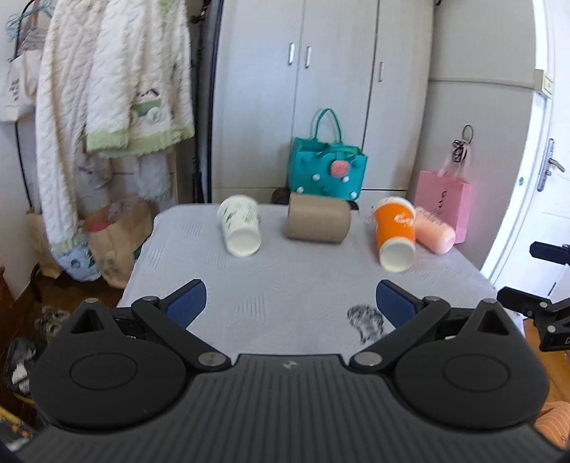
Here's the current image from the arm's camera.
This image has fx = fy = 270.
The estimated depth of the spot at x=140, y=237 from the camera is 1019 millimeters.
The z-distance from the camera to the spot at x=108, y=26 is 422 millimeters.
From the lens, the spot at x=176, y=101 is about 876 millimeters away.
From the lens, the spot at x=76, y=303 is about 937 millimeters away.
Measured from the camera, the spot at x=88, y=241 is 841 millimeters away.
